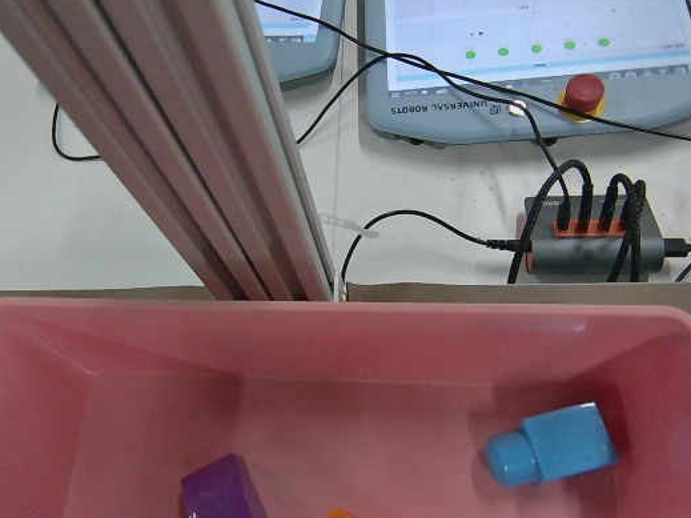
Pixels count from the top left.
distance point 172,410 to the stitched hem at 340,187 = Stitched hem not visible.
3D distance between the box at 111,350 and point 398,204 = 27.7 cm.
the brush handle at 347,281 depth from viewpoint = Brush handle not found.
point 193,224 range from camera = 26.3 cm.
point 655,103 distance from lens = 50.5 cm.
